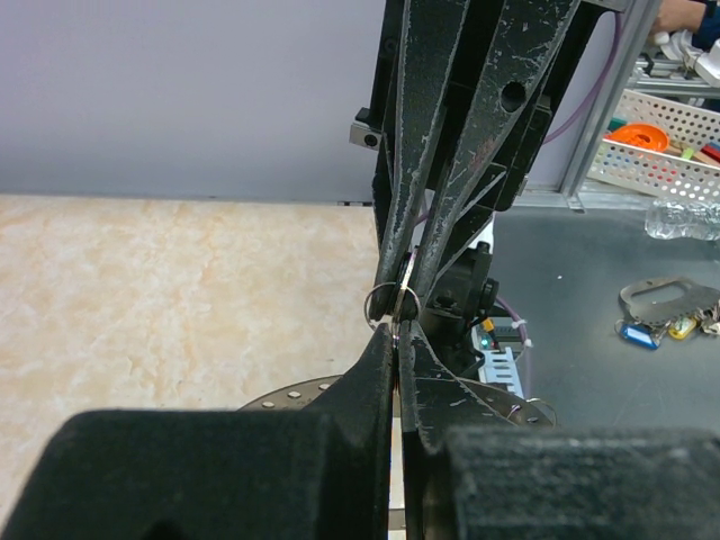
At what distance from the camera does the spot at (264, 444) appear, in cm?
3.7

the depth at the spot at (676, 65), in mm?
1153

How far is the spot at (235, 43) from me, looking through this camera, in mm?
653

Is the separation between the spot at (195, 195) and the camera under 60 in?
Yes.

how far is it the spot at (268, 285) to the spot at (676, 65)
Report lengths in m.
1.176

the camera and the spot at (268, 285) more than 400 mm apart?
Yes.

